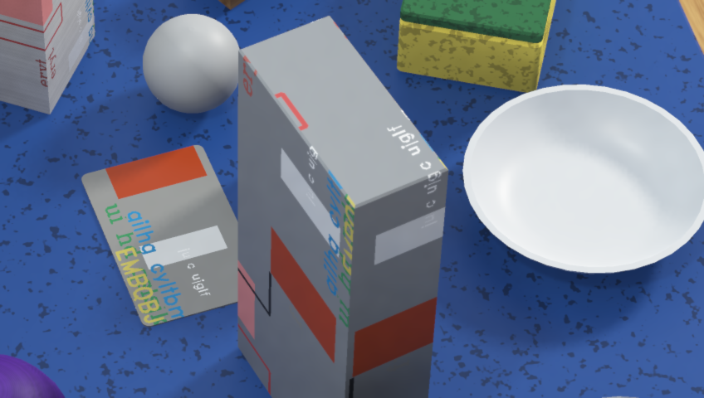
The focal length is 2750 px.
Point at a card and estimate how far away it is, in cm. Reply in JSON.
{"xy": [168, 233], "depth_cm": 113.4}
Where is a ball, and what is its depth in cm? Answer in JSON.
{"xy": [192, 63], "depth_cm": 114.8}
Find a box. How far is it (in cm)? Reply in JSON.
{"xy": [334, 224], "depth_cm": 94.4}
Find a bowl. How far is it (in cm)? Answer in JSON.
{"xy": [586, 178], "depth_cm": 115.7}
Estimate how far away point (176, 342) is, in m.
1.099
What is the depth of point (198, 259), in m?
1.126
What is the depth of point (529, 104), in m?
1.165
